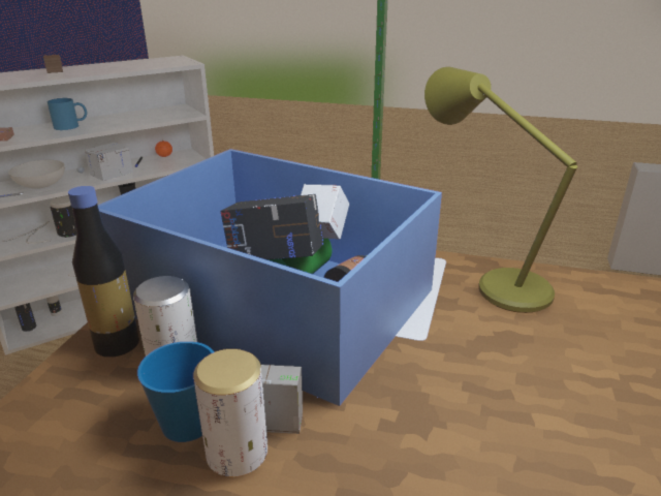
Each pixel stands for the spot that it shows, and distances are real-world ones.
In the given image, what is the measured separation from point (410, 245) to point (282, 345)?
0.722ft

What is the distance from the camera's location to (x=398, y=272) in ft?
2.40

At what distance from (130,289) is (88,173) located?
1.46 meters

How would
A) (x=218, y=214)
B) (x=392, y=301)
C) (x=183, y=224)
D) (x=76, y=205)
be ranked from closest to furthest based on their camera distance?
(x=76, y=205), (x=392, y=301), (x=183, y=224), (x=218, y=214)

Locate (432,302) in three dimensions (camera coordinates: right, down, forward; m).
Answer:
(0.159, 0.085, 0.861)

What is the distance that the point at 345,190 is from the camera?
89.1 centimetres

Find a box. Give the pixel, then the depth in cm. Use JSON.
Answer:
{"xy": [274, 227], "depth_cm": 73.5}

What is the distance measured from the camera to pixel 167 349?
2.080 feet

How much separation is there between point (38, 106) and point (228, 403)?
184.0 centimetres

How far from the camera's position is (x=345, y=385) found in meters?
0.67

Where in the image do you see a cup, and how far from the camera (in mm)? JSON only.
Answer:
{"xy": [170, 375], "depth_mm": 645}

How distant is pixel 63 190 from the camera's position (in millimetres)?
1922

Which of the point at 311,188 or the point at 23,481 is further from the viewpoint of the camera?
the point at 311,188

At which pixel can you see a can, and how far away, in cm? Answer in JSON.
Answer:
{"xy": [164, 312], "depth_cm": 65.3}

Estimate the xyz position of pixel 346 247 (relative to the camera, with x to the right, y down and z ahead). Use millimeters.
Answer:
(27, -1, 938)

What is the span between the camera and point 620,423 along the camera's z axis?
2.104ft

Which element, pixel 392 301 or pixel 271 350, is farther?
pixel 392 301

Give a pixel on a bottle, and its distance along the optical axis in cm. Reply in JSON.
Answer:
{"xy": [101, 279], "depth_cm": 69.2}

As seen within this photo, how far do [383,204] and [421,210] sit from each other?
117 millimetres

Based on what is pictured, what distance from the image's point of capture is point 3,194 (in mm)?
1891

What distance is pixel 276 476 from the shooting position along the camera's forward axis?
1.894ft
